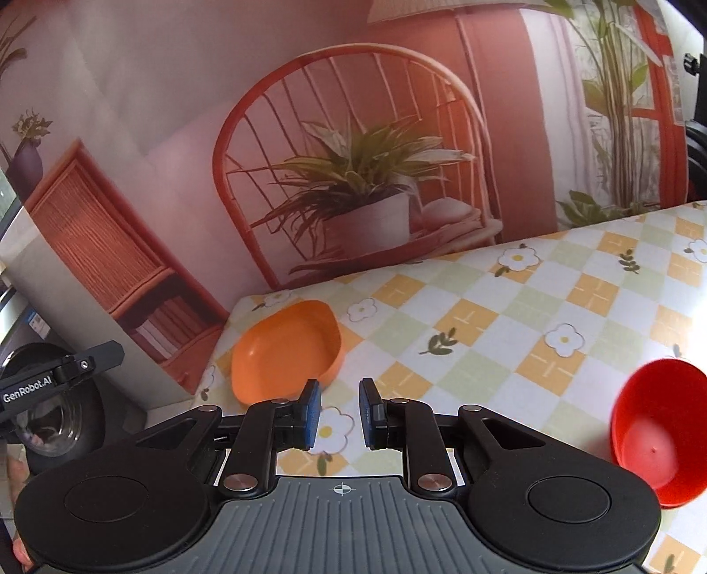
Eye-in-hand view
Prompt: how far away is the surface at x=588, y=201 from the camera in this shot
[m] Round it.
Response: about 0.45 meters

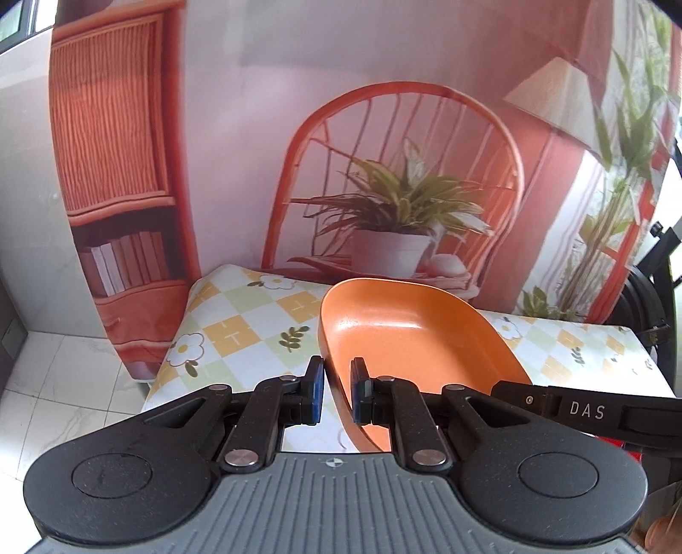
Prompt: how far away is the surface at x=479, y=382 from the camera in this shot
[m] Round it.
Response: about 0.20 meters

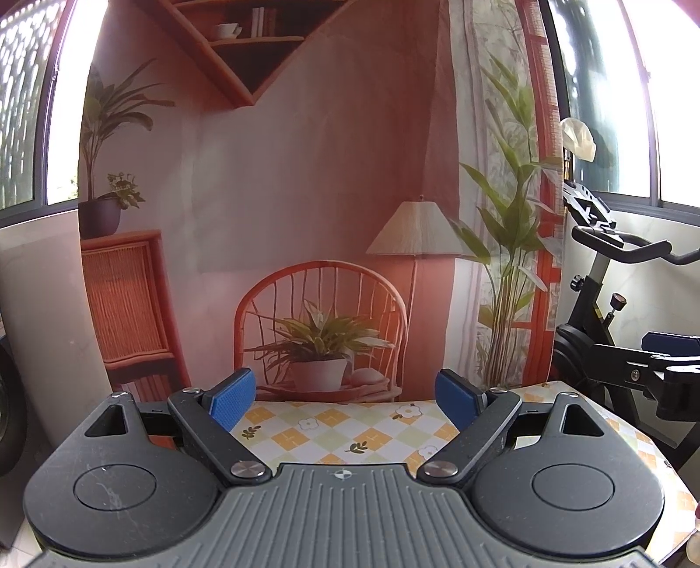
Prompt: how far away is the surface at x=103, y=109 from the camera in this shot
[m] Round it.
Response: about 0.46 meters

